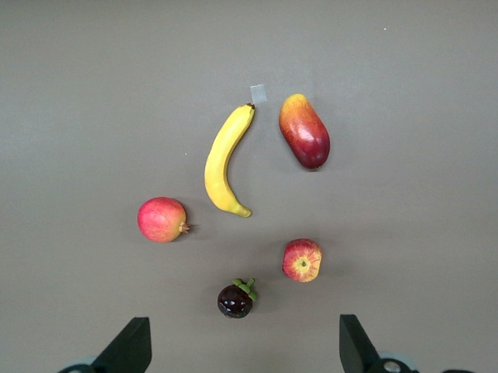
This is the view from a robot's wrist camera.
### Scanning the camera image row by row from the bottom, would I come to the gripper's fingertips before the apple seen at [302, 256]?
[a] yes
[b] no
a

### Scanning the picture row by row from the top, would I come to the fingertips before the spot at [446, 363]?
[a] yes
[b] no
a

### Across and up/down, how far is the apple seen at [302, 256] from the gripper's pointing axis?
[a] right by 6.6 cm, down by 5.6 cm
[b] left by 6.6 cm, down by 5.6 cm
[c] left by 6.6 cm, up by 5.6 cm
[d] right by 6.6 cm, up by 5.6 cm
a

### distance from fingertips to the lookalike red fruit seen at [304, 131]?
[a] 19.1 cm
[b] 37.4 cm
b

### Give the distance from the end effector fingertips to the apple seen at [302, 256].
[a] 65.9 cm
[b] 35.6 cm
b

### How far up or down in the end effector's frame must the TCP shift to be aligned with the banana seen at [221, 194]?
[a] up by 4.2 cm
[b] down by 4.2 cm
a

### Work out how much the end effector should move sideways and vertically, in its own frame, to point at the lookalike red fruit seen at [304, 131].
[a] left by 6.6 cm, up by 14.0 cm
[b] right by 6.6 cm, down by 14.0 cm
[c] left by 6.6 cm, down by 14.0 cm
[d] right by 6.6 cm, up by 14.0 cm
d

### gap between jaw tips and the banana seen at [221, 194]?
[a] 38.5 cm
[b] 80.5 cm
a

